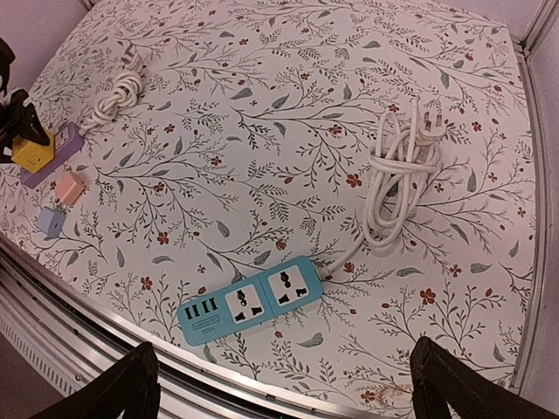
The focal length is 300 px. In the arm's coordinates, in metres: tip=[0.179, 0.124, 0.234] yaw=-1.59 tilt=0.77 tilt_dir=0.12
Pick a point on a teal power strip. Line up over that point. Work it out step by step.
Teal power strip: at (290, 285)
Where the gripper would land: (312, 322)
Gap right in the picture: about -0.020 m
Gap up in the picture: about 0.041 m
Picture right, in the arm's axes = (cos(yaw), sin(yaw)) = (cos(-1.59), sin(-1.59)) = (-0.019, -1.000)
Picture up, in the arm's axes = (-sin(yaw), cos(yaw)) = (1.000, -0.019)
Move = gap right * picture right + gap up * picture up = -0.020 * (-0.019, -1.000) + 0.041 * (1.000, -0.019) = (0.041, 0.019) m
New position = tip + move = (0.179, 0.124) + (0.041, 0.019) = (0.220, 0.143) m
Length of the move = sqrt(0.041^2 + 0.019^2) = 0.045 m
Lined up already (within 0.02 m)? 0.045 >= 0.02, so no
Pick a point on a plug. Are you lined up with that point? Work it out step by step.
Plug: at (431, 128)
Where the gripper would land: (312, 322)
Gap right in the picture: about 0.152 m
Gap up in the picture: about 0.202 m
Picture right, in the arm's axes = (cos(yaw), sin(yaw)) = (cos(-1.59), sin(-1.59)) = (-0.019, -1.000)
Picture up, in the arm's axes = (-sin(yaw), cos(yaw)) = (1.000, -0.019)
Move = gap right * picture right + gap up * picture up = 0.152 * (-0.019, -1.000) + 0.202 * (1.000, -0.019) = (0.199, -0.156) m
New position = tip + move = (0.179, 0.124) + (0.199, -0.156) = (0.378, -0.032) m
Length of the move = sqrt(0.199^2 + (-0.156)^2) = 0.253 m
Lined up (within 0.02 m)? 0.253 >= 0.02, so no
